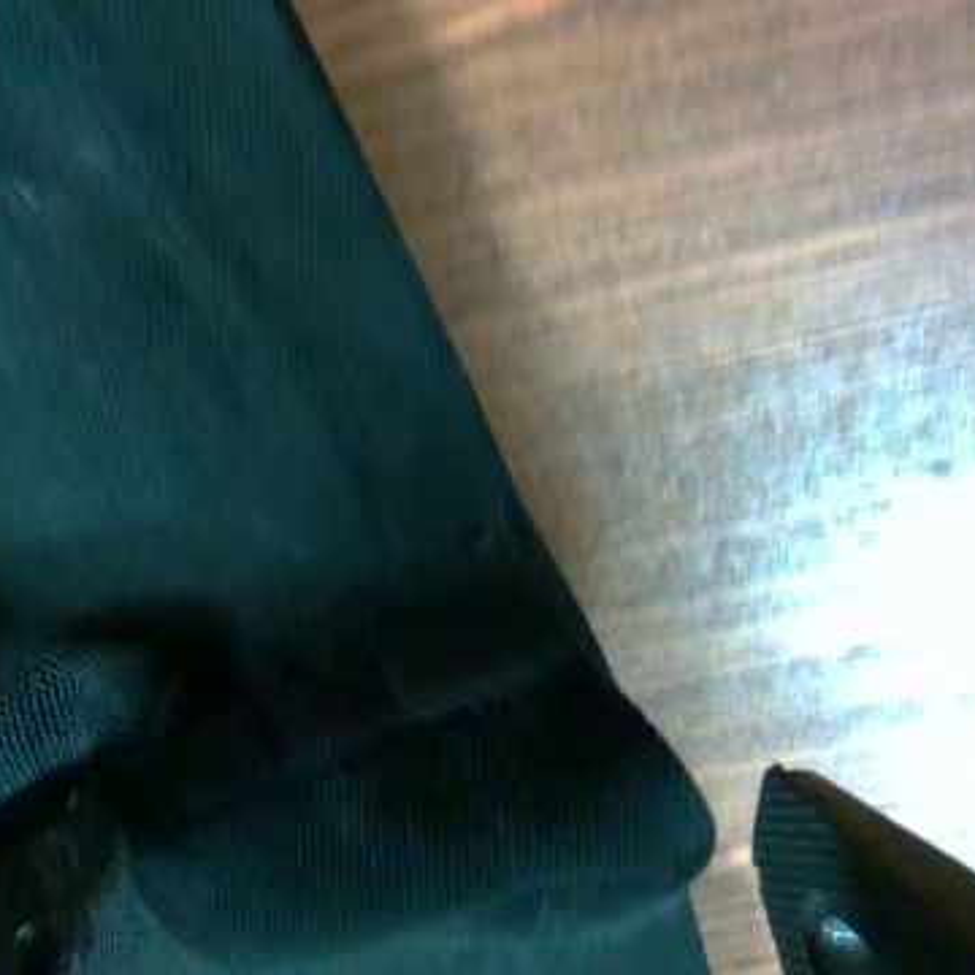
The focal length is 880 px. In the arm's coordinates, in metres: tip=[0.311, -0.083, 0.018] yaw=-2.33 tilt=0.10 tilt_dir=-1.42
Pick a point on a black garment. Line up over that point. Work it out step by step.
Black garment: pixel (41, 456)
Where the gripper would land: (433, 757)
Offset right in the picture ≈ -0.047 m
Offset up in the picture ≈ 0.032 m
Picture right, in the arm's axes = (cos(yaw), sin(yaw)) = (cos(-2.33), sin(-2.33)) = (-0.688, -0.725)
Picture up, in the arm's axes = (-sin(yaw), cos(yaw)) = (0.725, -0.688)
Move = offset right × picture right + offset up × picture up = -0.047 × (-0.688, -0.725) + 0.032 × (0.725, -0.688) = (0.056, 0.012) m
New position = tip + move = (0.311, -0.083) + (0.056, 0.012) = (0.367, -0.071) m
Length of the move = √(0.056² + 0.012²) = 0.057 m
Lined up before the move (within 0.02 m)? 0.057 ≥ 0.02, so no
